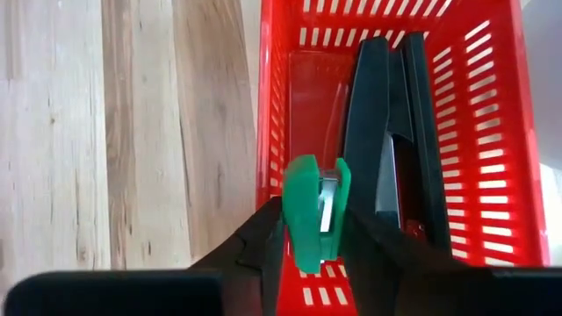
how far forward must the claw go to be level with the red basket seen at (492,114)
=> approximately 1.1 in
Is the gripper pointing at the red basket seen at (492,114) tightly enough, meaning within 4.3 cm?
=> no
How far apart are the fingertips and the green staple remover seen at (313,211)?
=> approximately 0.9 in
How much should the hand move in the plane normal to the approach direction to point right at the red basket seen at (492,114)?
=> right by 3.2 in, then up by 1.2 in
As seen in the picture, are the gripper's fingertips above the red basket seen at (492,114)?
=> no
